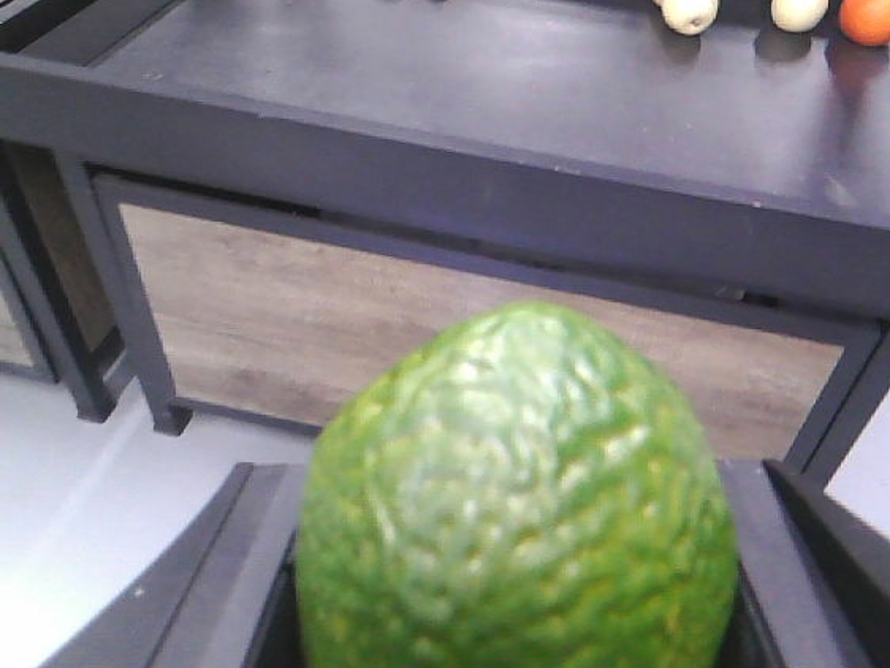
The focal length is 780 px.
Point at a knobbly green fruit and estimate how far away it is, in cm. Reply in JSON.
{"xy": [515, 550], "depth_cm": 8.1}
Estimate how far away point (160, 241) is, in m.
1.091
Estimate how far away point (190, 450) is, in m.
1.418
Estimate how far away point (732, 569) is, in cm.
9.4
